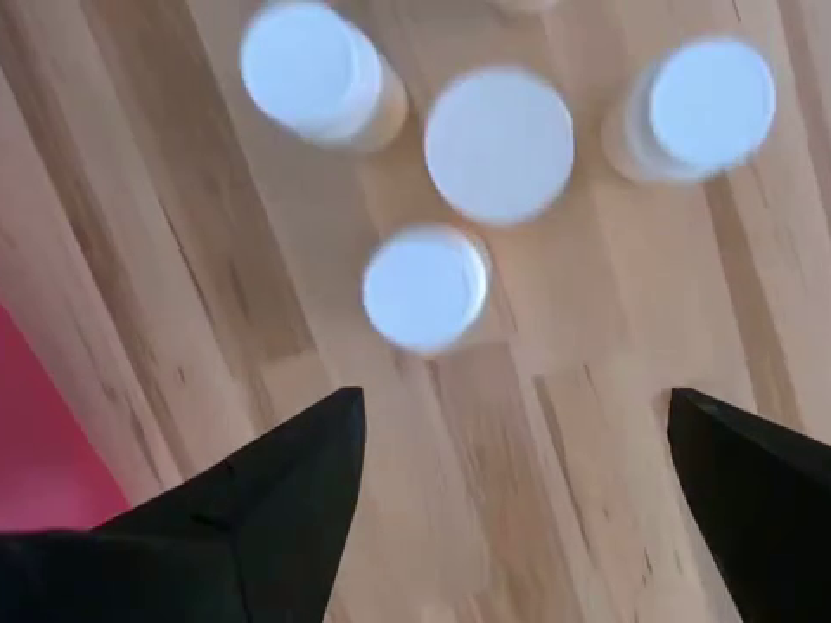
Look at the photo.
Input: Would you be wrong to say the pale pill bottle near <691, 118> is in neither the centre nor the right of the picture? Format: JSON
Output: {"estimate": "yes"}
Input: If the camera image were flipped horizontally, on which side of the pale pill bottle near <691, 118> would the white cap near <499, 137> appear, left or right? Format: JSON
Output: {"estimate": "right"}
